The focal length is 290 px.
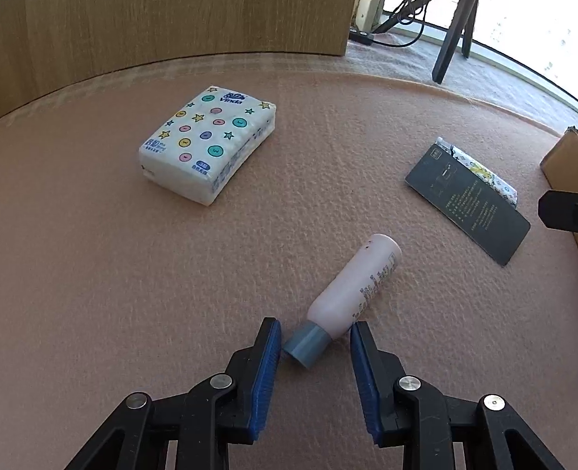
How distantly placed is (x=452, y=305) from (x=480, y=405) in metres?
0.09

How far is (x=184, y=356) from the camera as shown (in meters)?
0.12

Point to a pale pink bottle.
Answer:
(355,287)

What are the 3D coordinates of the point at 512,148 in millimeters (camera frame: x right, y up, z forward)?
(230, 97, 223)

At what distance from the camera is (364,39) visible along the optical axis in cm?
29.7

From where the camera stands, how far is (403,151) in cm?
19.3

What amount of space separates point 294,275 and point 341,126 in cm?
12.2

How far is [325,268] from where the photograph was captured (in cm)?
14.3

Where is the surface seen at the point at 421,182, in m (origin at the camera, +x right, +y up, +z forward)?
(0.087, 0.036, 0.174)

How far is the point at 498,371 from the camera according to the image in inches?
4.59

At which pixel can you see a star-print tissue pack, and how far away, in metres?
[206,143], 0.143 metres

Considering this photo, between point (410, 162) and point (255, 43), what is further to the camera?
point (255, 43)

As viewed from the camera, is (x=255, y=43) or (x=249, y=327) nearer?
(x=249, y=327)

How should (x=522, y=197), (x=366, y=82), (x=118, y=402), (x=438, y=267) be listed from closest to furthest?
(x=118, y=402)
(x=438, y=267)
(x=522, y=197)
(x=366, y=82)

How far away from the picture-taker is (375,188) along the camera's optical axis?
172 millimetres

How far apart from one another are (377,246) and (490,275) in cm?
8.7

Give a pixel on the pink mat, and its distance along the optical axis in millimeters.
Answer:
[80,284], 128 millimeters

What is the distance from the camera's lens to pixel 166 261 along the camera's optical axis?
139 mm

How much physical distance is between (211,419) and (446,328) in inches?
4.91

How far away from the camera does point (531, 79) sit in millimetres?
373

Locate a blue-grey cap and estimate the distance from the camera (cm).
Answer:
(307,346), 11.1 cm
